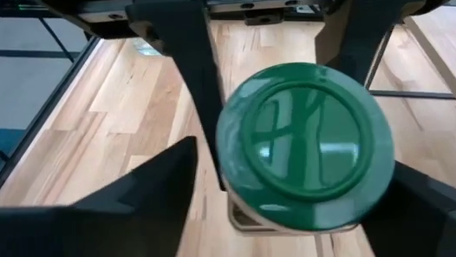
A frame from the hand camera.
For a two-finger grasp, how wide is the lid at (303, 128), in m? Leave out the unit.
=> 0.044
